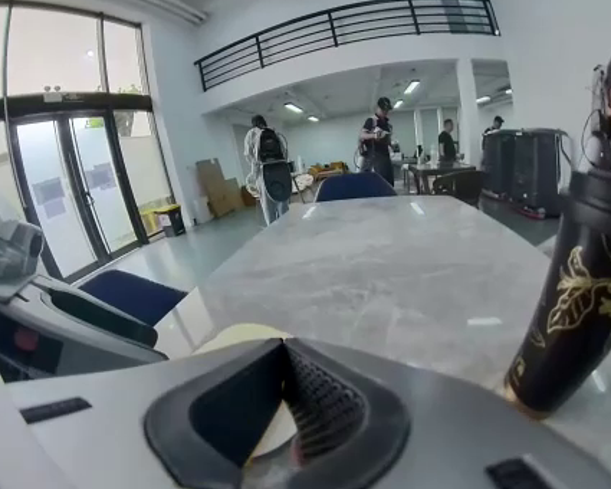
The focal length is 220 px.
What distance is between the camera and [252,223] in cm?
375.7

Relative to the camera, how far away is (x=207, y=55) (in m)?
3.363

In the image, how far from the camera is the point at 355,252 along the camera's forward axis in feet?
1.509

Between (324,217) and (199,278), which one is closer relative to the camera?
(324,217)

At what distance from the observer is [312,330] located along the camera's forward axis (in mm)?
277

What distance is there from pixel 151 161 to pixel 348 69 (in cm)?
386.1

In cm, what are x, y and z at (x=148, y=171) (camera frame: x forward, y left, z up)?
(321.5, 281.1, 131.1)

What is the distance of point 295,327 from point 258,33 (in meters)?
5.021

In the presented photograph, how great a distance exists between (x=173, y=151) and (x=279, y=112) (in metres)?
2.966

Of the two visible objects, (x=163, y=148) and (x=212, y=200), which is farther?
(x=212, y=200)

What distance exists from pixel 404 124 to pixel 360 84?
1937 mm

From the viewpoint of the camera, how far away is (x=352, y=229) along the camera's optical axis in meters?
0.581

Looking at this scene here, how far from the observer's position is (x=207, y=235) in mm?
3416

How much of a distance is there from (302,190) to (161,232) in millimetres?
2753

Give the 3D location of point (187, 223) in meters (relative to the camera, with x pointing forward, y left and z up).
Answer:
(3.874, 2.304, 0.401)

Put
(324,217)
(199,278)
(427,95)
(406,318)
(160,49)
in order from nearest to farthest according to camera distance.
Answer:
(406,318)
(324,217)
(199,278)
(160,49)
(427,95)

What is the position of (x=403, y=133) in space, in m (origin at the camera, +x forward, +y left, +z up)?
(5.193, -2.642, 2.907)

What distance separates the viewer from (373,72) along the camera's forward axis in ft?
10.742

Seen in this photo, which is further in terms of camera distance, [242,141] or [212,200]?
[242,141]

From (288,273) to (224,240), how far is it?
2902 millimetres

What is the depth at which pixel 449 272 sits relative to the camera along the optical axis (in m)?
0.347

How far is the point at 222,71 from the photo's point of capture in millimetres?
3535

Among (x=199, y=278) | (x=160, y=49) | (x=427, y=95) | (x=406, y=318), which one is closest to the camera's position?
(x=406, y=318)
